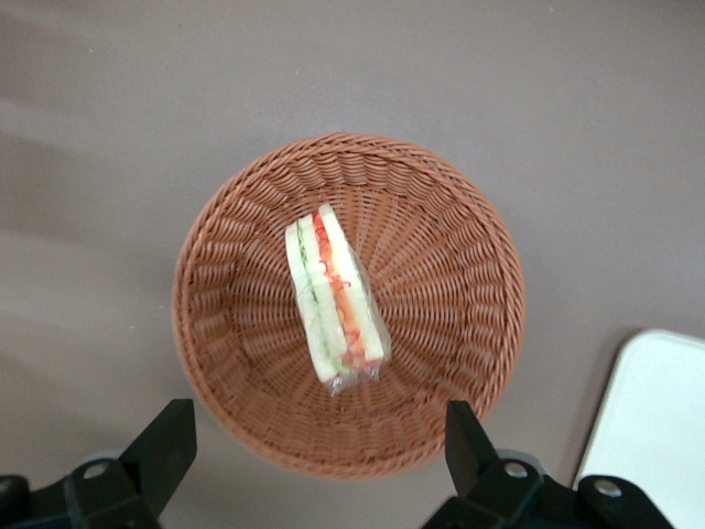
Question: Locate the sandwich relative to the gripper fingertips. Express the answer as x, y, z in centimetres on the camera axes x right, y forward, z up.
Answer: -0.3, 14.2, 3.3

